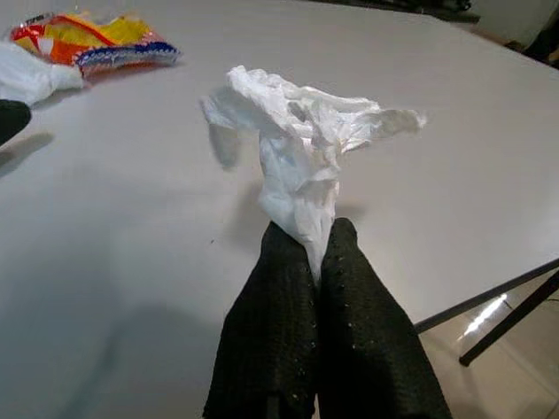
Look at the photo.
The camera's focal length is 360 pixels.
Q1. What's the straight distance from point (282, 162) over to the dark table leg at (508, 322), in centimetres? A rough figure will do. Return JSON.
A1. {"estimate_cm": 106}

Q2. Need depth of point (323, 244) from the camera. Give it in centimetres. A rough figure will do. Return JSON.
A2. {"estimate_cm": 8}

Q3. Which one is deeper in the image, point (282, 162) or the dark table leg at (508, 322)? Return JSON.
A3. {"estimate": "dark table leg at (508, 322)"}

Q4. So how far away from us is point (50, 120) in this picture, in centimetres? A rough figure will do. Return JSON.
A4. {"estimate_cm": 25}

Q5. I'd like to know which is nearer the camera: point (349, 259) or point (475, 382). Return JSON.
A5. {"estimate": "point (349, 259)"}

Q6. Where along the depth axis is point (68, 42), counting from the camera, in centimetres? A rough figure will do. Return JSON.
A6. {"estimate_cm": 31}

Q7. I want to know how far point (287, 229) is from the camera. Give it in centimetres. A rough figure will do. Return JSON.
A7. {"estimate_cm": 8}

